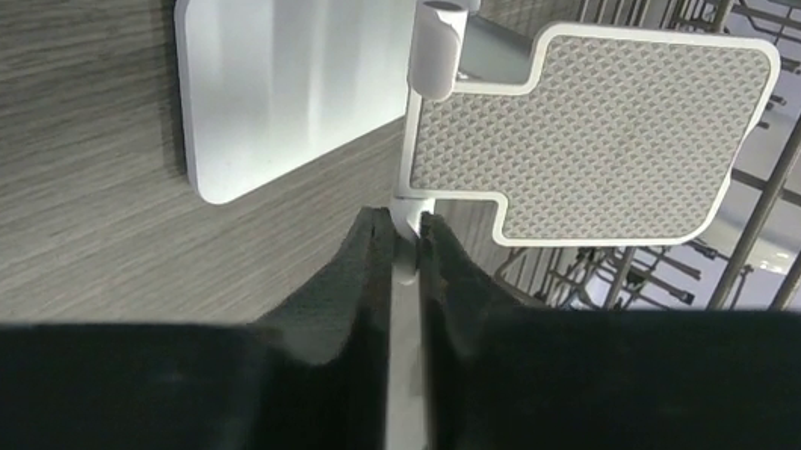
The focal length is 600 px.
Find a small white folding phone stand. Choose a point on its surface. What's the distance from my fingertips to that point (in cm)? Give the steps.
Where the fingertips would meet: pixel (403, 217), depth ≈ 14.9 cm
Small white folding phone stand: pixel (599, 133), depth ≈ 15.4 cm
Ahead = object depth − fingertip depth = 15.4 − 14.9 = 0.5 cm
Right of the fingertips ≈ 5.1 cm
Down from the fingertips ≈ -2.1 cm
Distance = √(ahead² + right² + down²) = √(0.5² + 5.1² + (-2.1)²) = 5.5 cm
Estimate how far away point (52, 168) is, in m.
0.13
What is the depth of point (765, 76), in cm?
15.2
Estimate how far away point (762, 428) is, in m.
0.03
